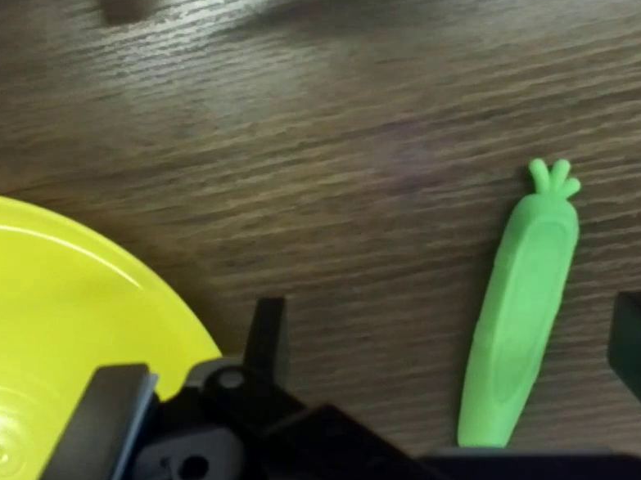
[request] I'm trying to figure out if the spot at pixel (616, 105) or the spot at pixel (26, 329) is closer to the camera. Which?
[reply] The spot at pixel (616, 105)
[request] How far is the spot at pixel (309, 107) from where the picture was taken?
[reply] About 0.184 m
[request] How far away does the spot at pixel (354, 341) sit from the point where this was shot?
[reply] About 0.198 m
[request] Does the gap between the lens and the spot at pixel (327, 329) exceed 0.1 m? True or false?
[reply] True
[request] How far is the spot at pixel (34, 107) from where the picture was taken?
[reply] About 0.195 m
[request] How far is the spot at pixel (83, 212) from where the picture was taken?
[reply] About 0.200 m
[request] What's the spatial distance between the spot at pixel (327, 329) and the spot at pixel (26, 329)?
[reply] About 0.103 m
